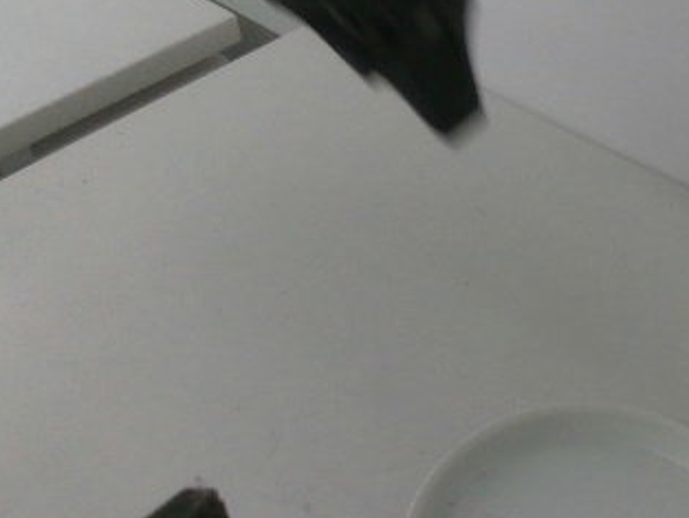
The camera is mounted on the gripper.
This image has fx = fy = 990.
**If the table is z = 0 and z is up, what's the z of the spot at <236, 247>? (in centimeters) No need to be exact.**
0

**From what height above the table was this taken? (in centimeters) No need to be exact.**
45

